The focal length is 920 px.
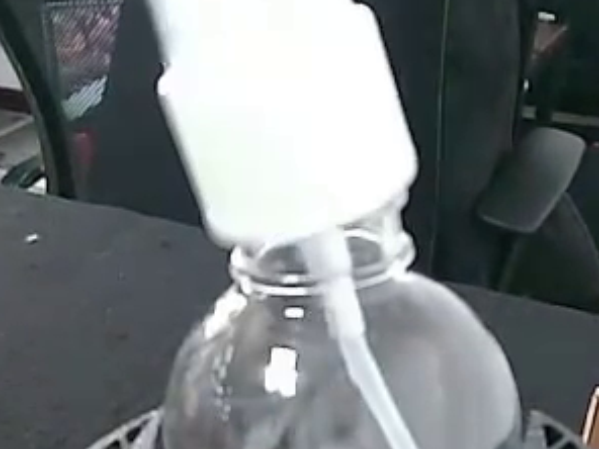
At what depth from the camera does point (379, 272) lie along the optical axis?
108 mm

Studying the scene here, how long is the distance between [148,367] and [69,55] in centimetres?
57.3

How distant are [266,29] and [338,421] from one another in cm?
4.6

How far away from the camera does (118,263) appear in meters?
0.506

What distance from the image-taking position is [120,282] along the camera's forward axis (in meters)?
0.489

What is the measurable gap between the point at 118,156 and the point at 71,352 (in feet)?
1.565

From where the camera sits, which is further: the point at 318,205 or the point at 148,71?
the point at 148,71

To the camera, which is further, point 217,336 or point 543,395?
point 543,395

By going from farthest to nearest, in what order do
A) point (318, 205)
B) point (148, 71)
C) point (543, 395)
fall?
point (148, 71)
point (543, 395)
point (318, 205)

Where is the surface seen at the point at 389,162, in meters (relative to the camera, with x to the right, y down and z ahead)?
(0.010, -0.007, 0.105)

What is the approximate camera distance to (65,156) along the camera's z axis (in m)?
0.961

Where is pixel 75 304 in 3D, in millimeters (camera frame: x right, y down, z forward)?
(-116, 42, 472)

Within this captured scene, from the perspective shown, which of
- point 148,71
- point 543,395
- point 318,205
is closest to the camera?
point 318,205

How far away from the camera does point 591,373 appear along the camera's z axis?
0.415m

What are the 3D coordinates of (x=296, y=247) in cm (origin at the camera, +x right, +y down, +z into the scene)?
(0.0, 0.3, 10.4)

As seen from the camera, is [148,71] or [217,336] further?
[148,71]

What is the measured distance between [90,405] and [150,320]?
0.070 m

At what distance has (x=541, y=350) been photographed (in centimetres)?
43.2

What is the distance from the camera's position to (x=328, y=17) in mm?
103

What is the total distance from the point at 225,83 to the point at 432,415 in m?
0.045

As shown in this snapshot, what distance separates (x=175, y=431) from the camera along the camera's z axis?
0.115m

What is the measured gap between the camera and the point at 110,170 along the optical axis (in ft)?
2.960

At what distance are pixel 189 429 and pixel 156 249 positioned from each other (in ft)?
1.355
